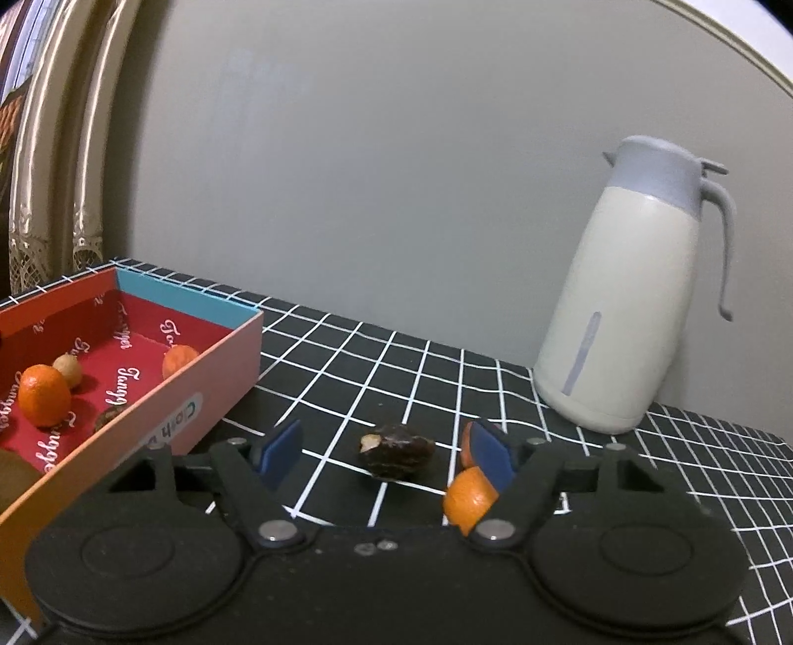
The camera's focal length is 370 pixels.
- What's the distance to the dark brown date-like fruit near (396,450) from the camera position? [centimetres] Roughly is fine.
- 19 centimetres
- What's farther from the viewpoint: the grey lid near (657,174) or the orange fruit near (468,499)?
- the grey lid
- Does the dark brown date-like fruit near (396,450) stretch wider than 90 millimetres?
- nope
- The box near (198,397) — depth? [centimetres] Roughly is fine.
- 18 centimetres
